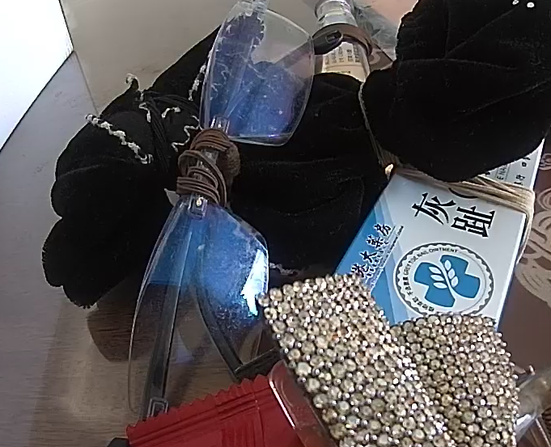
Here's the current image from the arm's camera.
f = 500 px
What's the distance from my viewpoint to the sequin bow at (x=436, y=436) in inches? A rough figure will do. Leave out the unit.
2

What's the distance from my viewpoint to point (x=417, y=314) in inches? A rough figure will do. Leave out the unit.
4

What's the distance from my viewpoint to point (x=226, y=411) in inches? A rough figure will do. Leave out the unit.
3

